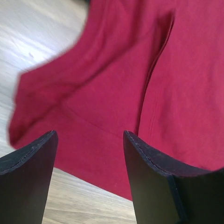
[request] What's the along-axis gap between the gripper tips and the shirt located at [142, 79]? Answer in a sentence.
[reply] Along where the gripper points, the separation between its tips and the shirt located at [142, 79] is 10.2 cm.
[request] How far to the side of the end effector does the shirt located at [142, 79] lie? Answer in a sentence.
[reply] The side-to-side move that centers the gripper on the shirt located at [142, 79] is 6.5 cm to the right.
